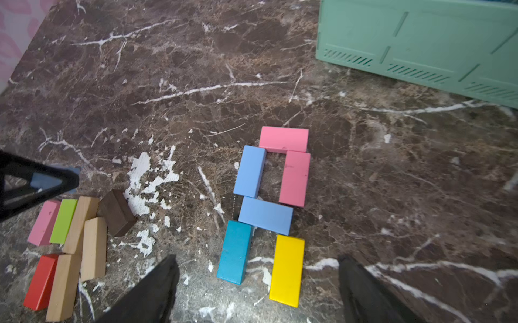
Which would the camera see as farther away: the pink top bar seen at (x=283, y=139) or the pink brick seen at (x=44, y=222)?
The pink brick is further.

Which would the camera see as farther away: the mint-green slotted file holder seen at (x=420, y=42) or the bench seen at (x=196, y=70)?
The bench is further.

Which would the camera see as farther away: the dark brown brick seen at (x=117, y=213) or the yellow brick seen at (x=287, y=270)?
The dark brown brick is further.

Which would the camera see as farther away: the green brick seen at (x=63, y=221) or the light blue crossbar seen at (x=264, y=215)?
The green brick is further.

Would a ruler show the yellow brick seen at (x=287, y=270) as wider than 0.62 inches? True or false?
True.

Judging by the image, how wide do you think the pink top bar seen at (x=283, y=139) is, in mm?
Something like 32 millimeters.

